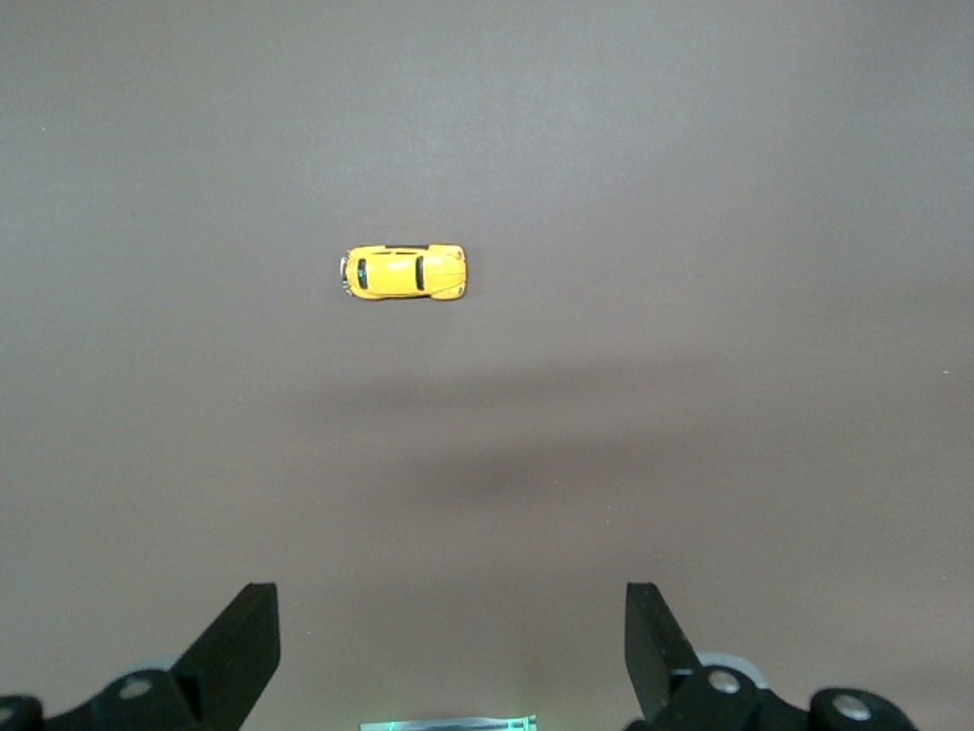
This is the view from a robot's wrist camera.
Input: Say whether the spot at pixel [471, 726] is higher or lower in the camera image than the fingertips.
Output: In the camera image, the spot at pixel [471, 726] appears lower than the fingertips.
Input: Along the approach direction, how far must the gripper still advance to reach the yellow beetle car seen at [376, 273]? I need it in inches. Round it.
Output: 14 inches in the pointing direction.
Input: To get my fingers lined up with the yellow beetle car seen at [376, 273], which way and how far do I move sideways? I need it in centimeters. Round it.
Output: 9 centimeters left, roughly.
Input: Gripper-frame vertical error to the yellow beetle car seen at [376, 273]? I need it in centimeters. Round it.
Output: Go 12 centimeters up.
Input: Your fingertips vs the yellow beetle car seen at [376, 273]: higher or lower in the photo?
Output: In the photo, the fingertips appear lower than the yellow beetle car seen at [376, 273].
